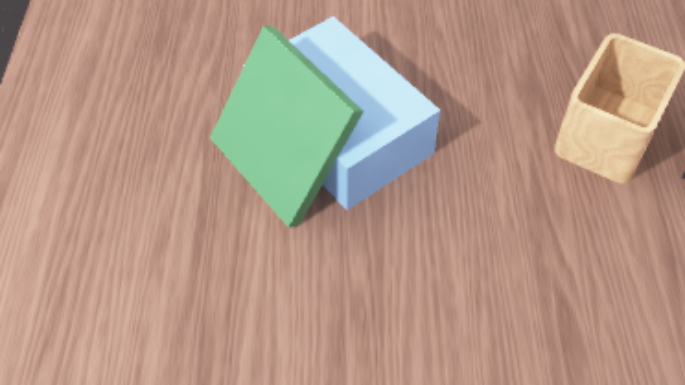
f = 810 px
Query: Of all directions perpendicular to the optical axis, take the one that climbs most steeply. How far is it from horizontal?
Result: about 35 degrees
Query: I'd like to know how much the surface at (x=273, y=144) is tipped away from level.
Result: about 55 degrees
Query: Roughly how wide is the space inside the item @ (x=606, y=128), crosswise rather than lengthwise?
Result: about 5.6cm
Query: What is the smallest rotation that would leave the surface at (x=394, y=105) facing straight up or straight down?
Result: about 0 degrees
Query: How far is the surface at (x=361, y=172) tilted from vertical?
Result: about 1 degree
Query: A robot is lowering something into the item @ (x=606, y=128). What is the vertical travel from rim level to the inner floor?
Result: about 6.0cm
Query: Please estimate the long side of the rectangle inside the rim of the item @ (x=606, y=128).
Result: about 8.2cm
